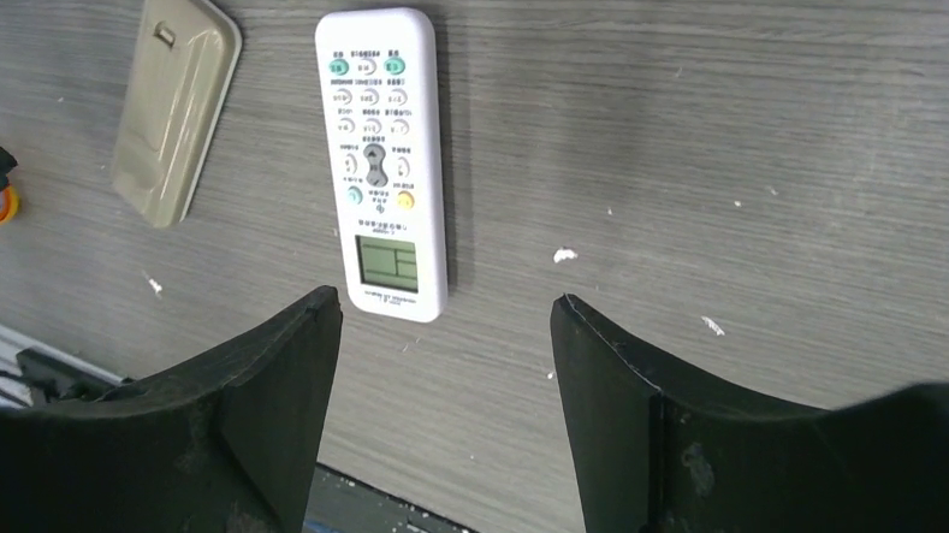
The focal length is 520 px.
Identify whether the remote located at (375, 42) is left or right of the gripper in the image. Left
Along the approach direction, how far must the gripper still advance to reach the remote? About 10.1 cm
